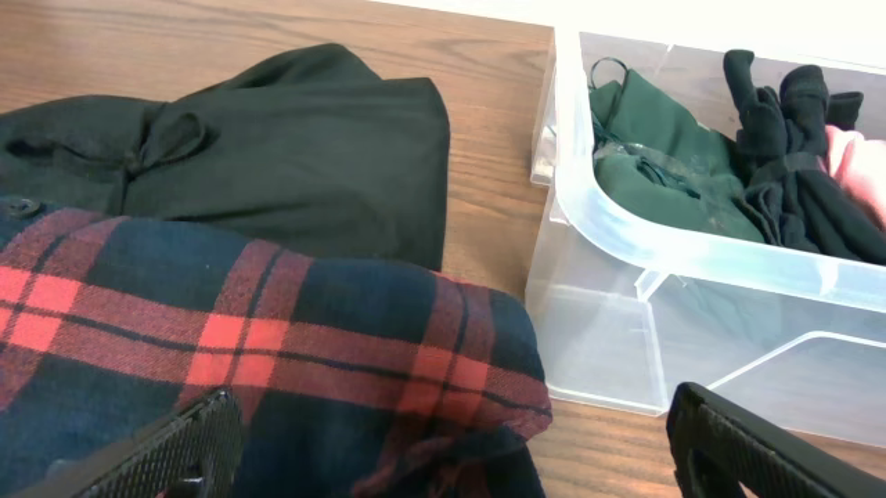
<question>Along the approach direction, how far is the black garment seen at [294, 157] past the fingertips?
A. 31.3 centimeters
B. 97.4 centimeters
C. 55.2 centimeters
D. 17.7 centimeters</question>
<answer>D. 17.7 centimeters</answer>
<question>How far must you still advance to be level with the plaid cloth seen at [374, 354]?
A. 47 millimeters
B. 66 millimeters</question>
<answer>B. 66 millimeters</answer>
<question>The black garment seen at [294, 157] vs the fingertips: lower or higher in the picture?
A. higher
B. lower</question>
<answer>A. higher</answer>
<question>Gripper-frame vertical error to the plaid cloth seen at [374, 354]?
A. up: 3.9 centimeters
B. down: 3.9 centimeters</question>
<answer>B. down: 3.9 centimeters</answer>
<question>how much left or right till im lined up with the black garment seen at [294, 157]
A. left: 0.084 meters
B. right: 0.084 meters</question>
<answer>A. left: 0.084 meters</answer>
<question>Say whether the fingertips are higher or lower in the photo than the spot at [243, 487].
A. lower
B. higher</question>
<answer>B. higher</answer>
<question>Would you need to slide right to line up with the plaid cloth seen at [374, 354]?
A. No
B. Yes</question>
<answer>A. No</answer>
